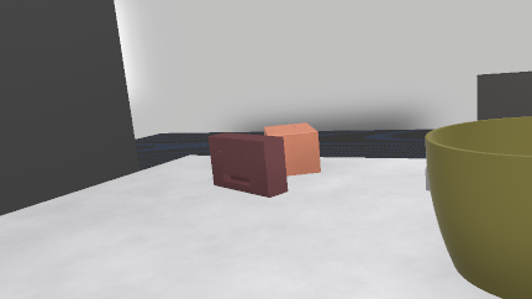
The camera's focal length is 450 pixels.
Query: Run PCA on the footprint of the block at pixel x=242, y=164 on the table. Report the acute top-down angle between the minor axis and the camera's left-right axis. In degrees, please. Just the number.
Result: 40
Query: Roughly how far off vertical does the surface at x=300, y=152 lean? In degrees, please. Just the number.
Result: 0
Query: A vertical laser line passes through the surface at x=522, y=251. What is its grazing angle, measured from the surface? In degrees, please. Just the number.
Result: 12
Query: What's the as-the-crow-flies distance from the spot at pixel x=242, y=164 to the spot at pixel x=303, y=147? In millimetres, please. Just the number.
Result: 73
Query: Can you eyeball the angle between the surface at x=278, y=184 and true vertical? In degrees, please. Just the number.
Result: 0
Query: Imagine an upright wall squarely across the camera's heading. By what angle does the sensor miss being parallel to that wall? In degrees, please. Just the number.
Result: 10
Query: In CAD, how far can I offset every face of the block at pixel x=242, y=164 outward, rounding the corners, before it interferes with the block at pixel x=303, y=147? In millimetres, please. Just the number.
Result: 26
